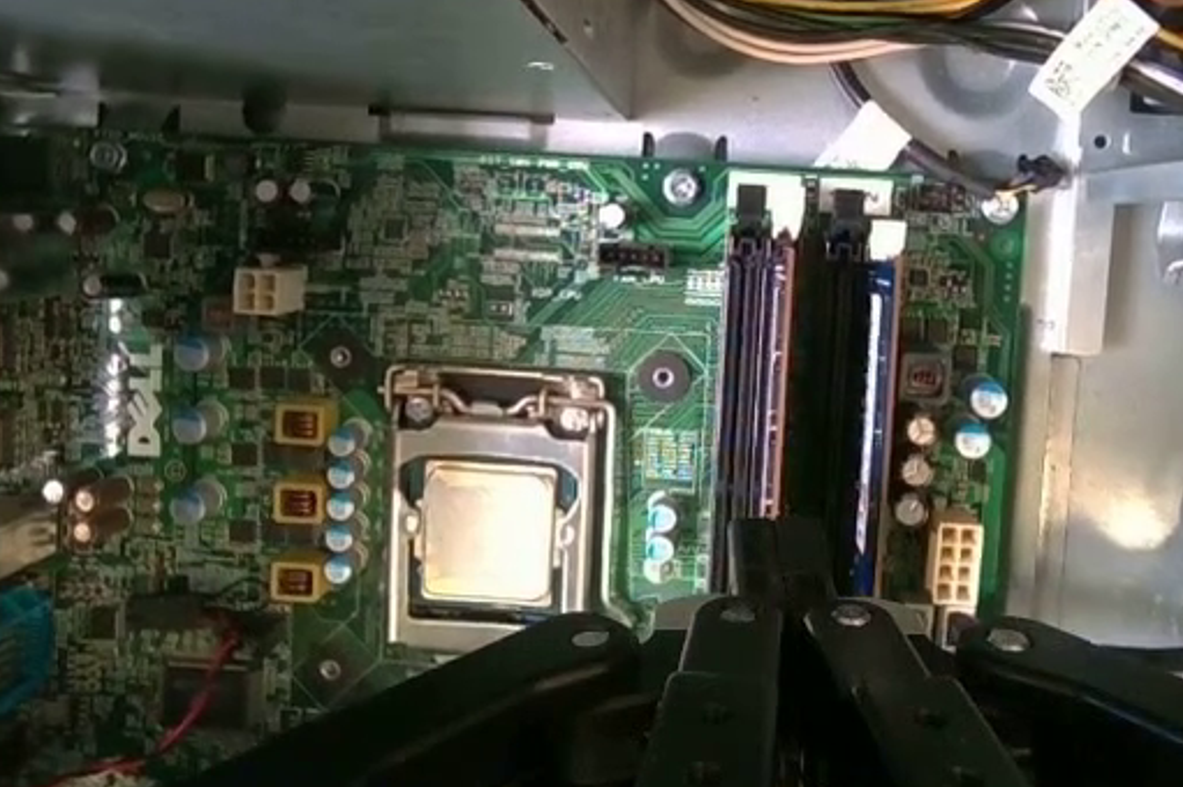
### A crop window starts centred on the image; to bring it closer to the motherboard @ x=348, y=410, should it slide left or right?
left

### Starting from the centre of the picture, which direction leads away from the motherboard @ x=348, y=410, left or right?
right

